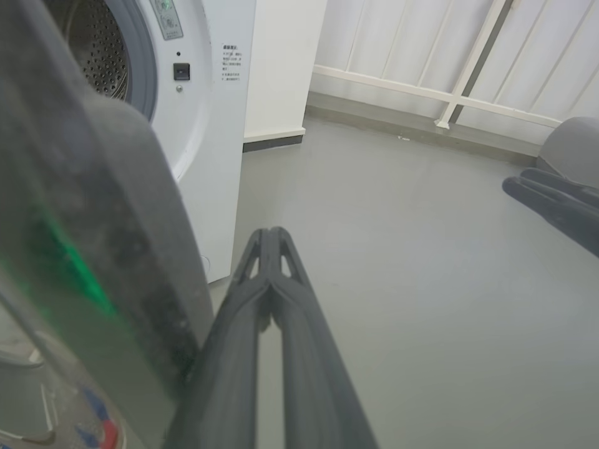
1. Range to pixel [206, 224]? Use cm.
Roughly 56.9 centimeters
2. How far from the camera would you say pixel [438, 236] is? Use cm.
Roughly 104.0 centimeters
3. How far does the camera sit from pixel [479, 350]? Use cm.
Roughly 72.6 centimeters
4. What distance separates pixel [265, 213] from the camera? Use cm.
Roughly 97.6 centimeters
